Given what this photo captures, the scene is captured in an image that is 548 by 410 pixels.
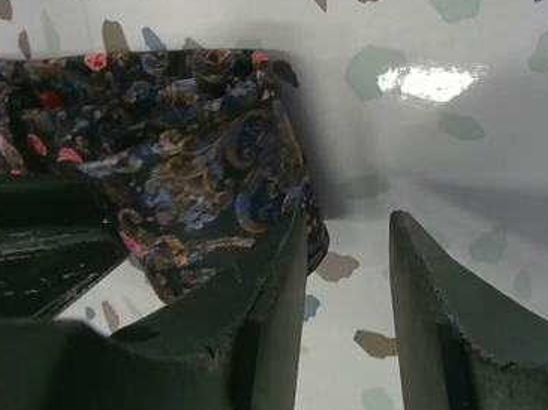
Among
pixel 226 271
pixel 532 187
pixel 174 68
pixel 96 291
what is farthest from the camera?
pixel 96 291

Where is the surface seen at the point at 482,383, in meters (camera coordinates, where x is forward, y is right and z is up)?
(0.048, 0.017, -0.015)

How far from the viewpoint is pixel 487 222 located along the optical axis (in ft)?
0.493

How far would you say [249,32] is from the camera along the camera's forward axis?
174 mm

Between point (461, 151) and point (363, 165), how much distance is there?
31 mm

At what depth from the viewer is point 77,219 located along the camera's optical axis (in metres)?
0.193

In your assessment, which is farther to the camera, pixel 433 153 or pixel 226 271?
pixel 433 153

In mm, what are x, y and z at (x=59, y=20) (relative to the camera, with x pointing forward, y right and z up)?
(230, -81, 71)

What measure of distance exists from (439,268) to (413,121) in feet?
0.200

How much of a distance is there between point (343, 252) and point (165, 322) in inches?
4.42

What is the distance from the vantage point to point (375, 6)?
0.472 feet

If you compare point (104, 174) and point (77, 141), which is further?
point (77, 141)

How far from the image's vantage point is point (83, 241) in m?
0.166

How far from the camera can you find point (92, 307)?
1.039 ft

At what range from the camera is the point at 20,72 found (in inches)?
9.67

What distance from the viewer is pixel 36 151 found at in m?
0.254

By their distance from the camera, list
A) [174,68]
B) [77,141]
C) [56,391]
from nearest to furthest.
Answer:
1. [56,391]
2. [174,68]
3. [77,141]

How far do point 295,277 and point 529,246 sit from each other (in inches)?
2.56

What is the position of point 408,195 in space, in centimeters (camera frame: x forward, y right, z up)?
(16.3, 3.8, 0.3)

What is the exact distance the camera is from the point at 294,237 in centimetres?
12.5

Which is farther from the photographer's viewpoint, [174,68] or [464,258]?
[174,68]

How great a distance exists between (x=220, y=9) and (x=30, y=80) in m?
0.105

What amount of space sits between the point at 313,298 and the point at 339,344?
0.75 inches
